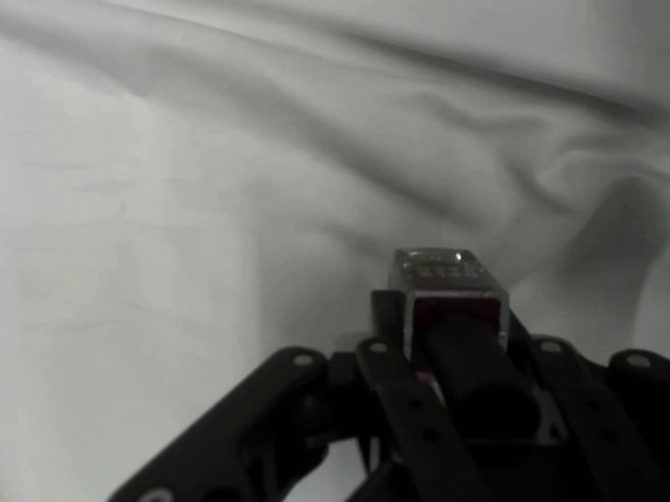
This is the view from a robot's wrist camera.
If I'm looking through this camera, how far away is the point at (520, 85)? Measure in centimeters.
17.0cm

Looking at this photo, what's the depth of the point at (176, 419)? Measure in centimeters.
22.5cm

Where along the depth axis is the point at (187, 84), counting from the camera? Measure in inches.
7.4in

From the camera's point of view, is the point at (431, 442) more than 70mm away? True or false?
True

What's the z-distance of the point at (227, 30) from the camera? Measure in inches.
7.2in

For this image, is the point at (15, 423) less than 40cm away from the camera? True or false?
True

